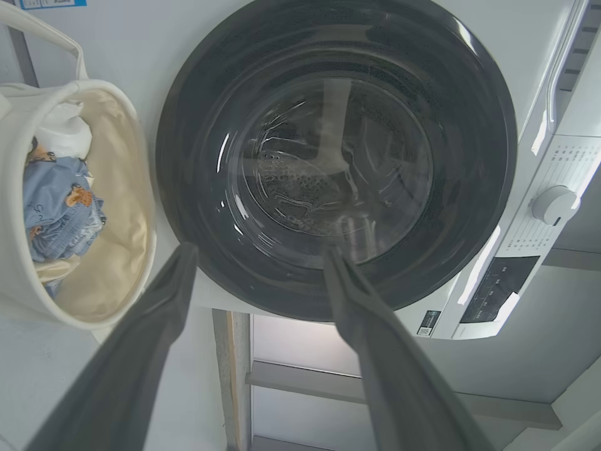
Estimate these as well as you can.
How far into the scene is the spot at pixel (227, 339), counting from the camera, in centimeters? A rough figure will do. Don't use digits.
One hundred seventy centimetres
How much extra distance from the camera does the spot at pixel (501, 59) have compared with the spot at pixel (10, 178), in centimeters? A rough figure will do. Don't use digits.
Thirteen centimetres
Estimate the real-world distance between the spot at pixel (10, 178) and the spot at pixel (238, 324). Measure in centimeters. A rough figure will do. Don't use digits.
One hundred sixty-seven centimetres
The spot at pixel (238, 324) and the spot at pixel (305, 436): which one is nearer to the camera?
The spot at pixel (238, 324)
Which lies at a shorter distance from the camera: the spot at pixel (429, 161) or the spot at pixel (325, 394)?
The spot at pixel (429, 161)
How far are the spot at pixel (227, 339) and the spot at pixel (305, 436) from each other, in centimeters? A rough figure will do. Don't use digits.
One hundred thirty-five centimetres
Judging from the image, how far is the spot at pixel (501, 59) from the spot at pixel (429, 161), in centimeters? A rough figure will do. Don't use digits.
Fourteen centimetres
